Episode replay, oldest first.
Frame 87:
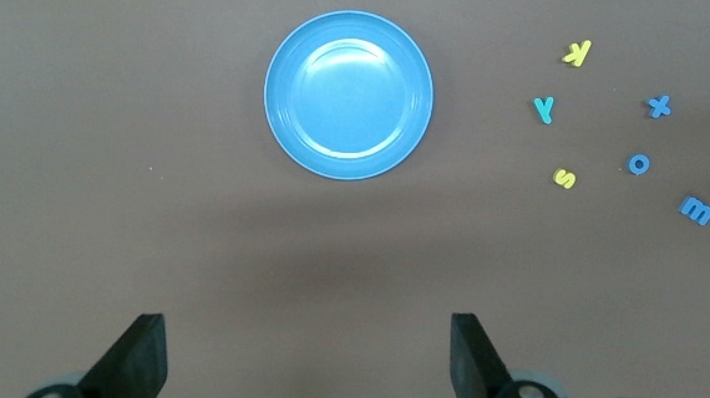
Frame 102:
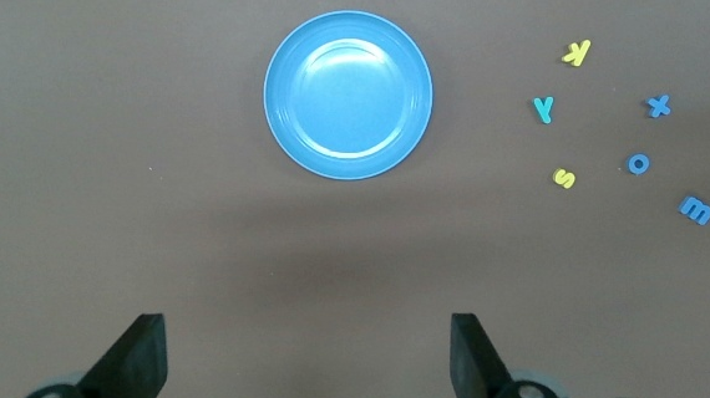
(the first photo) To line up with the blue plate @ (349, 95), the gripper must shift right.
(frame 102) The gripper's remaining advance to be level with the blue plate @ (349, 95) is forty-three centimetres.
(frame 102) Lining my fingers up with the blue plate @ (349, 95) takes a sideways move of two centimetres right.
